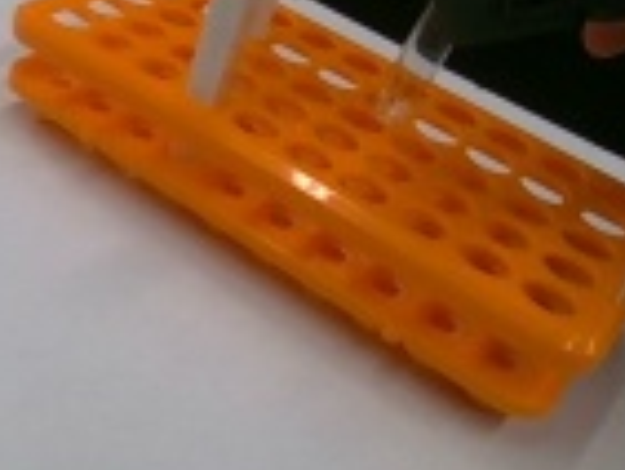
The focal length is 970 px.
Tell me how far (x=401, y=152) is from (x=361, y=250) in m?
0.056

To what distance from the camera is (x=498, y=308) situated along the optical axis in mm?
322

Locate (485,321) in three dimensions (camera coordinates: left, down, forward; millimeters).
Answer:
(-52, 27, 326)

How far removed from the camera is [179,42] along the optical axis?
387 mm

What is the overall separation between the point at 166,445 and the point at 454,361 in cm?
10.3

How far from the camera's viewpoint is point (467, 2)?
321 millimetres

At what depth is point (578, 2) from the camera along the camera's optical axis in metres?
0.317

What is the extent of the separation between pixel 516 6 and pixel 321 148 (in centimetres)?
8.0

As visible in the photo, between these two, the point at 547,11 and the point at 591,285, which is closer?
the point at 547,11

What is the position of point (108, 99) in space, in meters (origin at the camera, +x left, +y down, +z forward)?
(0.082, -0.055, 0.383)

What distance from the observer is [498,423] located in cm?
35.2

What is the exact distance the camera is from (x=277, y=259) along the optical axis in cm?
35.2

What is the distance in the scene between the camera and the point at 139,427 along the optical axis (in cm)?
28.8

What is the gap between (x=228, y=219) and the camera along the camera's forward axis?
0.355 meters

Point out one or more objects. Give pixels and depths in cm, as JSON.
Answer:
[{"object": "orange rack", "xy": [374, 201], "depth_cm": 35.1}]

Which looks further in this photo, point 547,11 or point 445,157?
point 445,157

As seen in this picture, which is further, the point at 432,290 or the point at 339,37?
the point at 339,37
